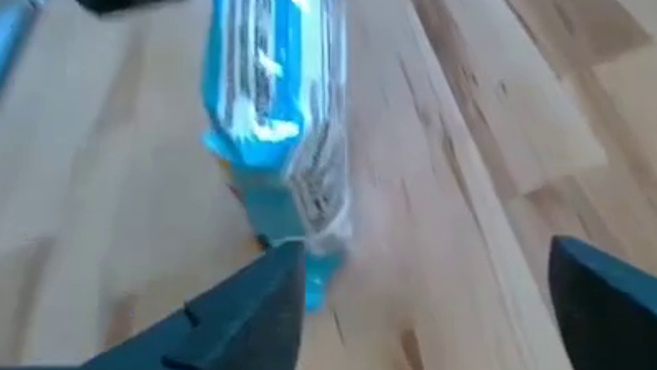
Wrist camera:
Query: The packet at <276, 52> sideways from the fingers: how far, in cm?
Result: Left by 3.9 centimeters
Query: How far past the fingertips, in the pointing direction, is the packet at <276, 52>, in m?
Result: About 0.051 meters
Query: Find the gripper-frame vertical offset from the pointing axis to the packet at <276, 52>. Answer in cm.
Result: Up by 3.4 centimeters
